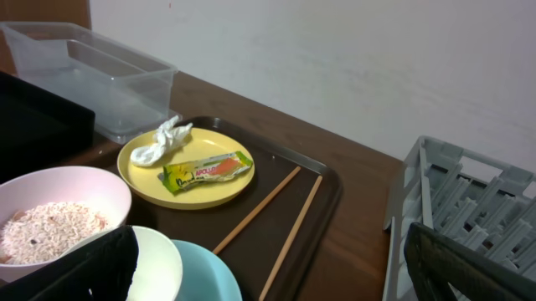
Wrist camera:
1. Identify whether the rice bowl at [50, 221] is left or right of the gripper in the image.
Left
2. From where this photo was taken, how far away is the rice bowl at [50, 221]? Roughly is fine. Write numbers in words.
Ten inches
